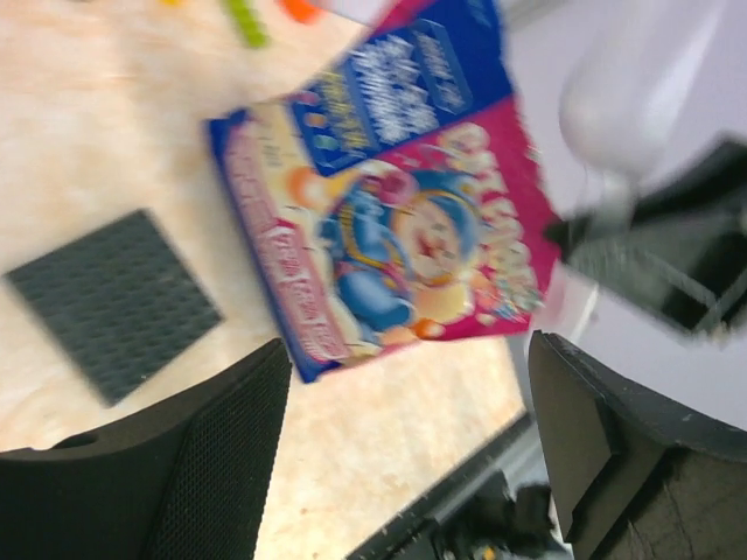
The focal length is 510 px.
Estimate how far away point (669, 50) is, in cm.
20.8
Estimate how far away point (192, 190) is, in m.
0.51
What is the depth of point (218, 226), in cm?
52.5
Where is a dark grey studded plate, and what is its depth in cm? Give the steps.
Position in the image: (110, 291)
Opposite edges: (74, 241), (167, 362)
Size in pixels = √((167 − 74)² + (362 − 241)²) = 153 px
Actual size ≈ 12.5 cm
Distance = focal length × actual size / size in pixels = 510 × 12.5 / 153 = 41.7 cm
